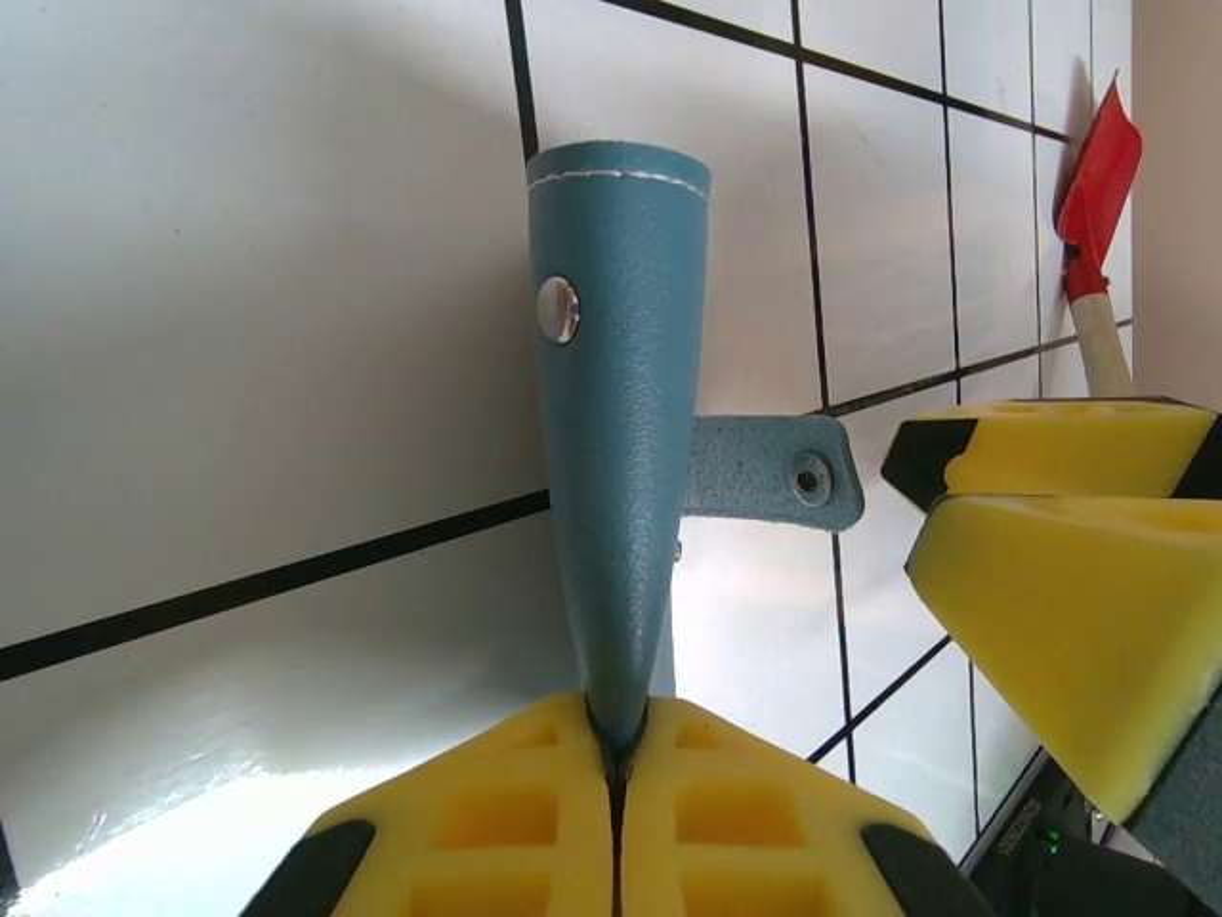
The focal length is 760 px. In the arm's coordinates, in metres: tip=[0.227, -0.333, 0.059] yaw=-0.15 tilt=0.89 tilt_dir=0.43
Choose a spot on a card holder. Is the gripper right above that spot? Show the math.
Card holder: at (615, 440)
Spot straight below the gripper: (406, 659)
Error right in the image ~ -0.014 m, after correcting for the viewing angle (in raw pixels, the point is right of the landing spot)
Error up in the image ~ 0.037 m
Image right, in the arm's axes = (cos(yaw), sin(yaw)) = (cos(-0.15), sin(-0.15)) = (0.989, -0.149)
Image up, in the arm's axes = (-sin(yaw), cos(yaw)) = (0.149, 0.989)
Move = error right * image right + error up * image up = -0.014 * (0.989, -0.149) + 0.037 * (0.149, 0.989) = (-0.008, 0.039) m
New position = tip + move = (0.227, -0.333) + (-0.008, 0.039) = (0.219, -0.294) m
Distance to move = sqrt((-0.008)**2 + 0.039**2) = 0.040 m
Lined up (within 0.02 m)? 0.040 >= 0.02, so no
